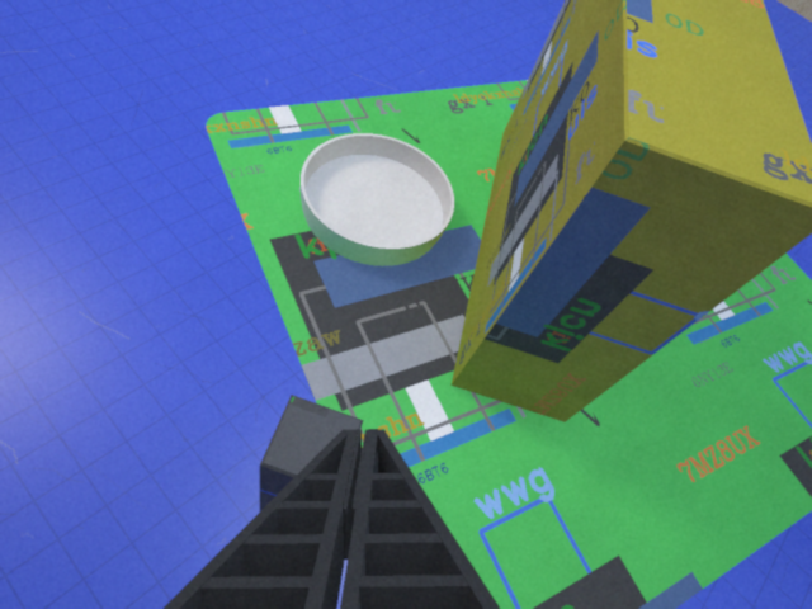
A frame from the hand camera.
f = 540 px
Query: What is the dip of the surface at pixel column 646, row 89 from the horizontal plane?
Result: Around 0°
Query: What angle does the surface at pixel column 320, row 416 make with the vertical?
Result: Around 90°
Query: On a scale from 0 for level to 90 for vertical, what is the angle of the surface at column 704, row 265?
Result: Around 90°
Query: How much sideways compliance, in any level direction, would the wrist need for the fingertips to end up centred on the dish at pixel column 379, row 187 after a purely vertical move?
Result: Around 17.9cm
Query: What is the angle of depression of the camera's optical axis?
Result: Around 55°
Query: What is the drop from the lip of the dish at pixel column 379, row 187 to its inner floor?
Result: Around 1.4cm
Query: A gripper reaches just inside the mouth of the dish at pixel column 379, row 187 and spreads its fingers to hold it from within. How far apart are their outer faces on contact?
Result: Around 8.4cm
